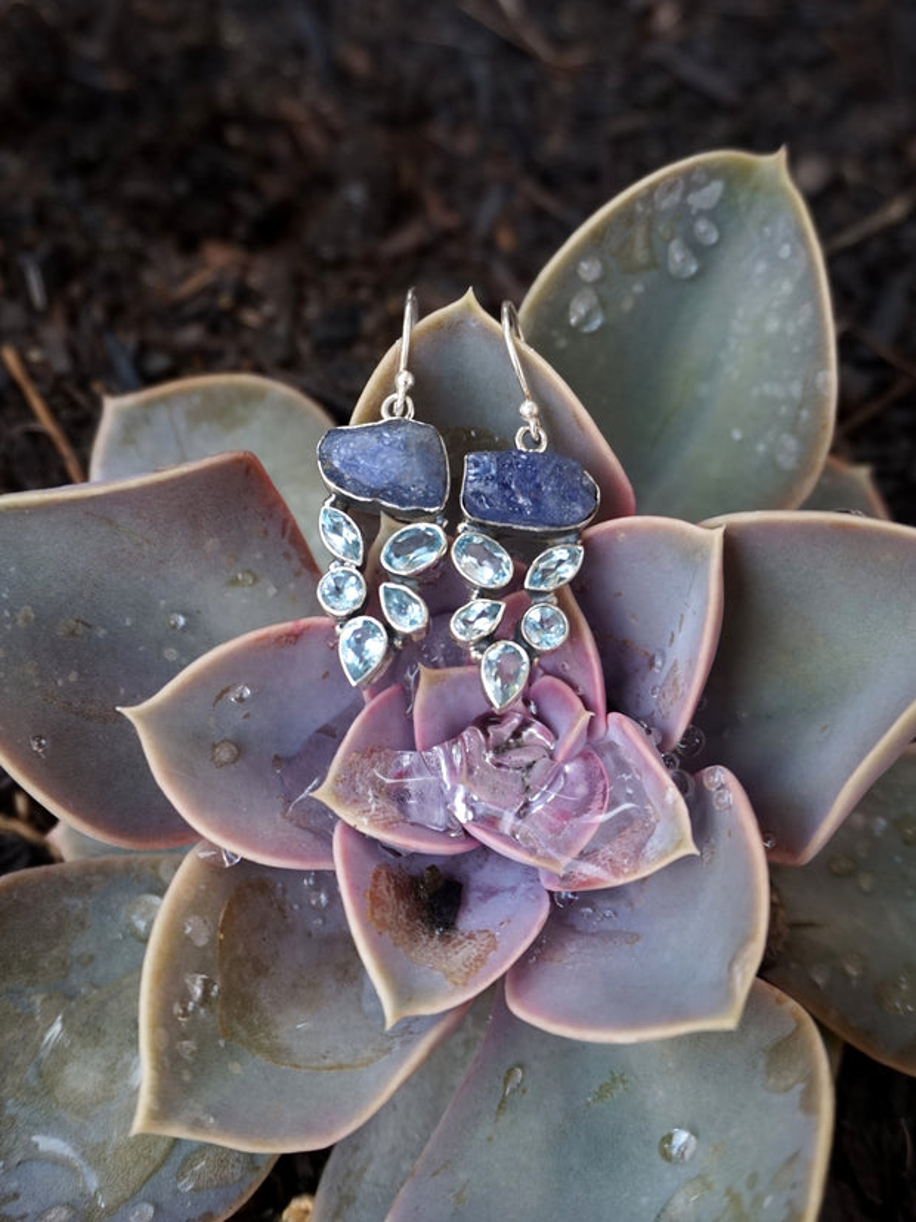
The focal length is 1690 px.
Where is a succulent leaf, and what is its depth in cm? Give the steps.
Position in the image: (698, 334)
Opposite edges: (668, 166), (730, 511)
Size in pixels = √((730 − 668)² + (511 − 166)²) = 351 px
True size ≈ 4.6 cm
Depth = focal length × true size ÷ size in pixels = 1690 × 4.6 ÷ 351 = 22.1 cm
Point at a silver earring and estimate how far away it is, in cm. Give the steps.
Position in the image: (525, 523)
Opposite edges: (501, 710), (510, 302)
Size in pixels = √((510 − 501)² + (710 − 302)²) = 408 px
True size ≈ 4.6 cm
Depth = focal length × true size ÷ size in pixels = 1690 × 4.6 ÷ 408 = 19.1 cm
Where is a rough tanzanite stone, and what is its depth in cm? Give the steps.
Position in the image: (528, 491)
Opposite edges: (463, 483), (597, 498)
Size in pixels = √((597 − 463)² + (498 − 483)²) = 135 px
True size ≈ 1.5 cm
Depth = focal length × true size ÷ size in pixels = 1690 × 1.5 ÷ 135 = 18.8 cm
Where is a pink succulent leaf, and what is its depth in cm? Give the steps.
Position in the image: (265, 1014)
Opposite edges: (182, 863), (333, 1141)
Size in pixels = √((333 − 182)² + (1141 − 863)²) = 316 px
True size ≈ 3.5 cm
Depth = focal length × true size ÷ size in pixels = 1690 × 3.5 ÷ 316 = 18.7 cm
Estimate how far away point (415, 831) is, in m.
0.187
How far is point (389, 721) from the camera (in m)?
0.193
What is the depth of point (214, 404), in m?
0.243
